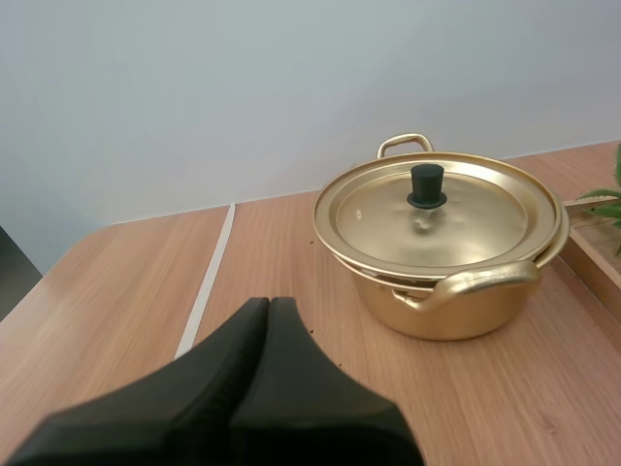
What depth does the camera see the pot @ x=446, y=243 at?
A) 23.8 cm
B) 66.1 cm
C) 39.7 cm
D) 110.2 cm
A
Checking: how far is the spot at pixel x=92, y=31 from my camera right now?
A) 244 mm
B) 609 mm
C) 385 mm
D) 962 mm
C
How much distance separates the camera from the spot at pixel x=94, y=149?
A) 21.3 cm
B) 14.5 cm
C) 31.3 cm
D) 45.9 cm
D
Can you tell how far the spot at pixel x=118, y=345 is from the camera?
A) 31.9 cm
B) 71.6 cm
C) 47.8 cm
A
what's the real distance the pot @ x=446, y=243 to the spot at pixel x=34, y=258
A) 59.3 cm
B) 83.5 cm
A
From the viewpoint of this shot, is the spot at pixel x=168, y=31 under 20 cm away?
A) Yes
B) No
B
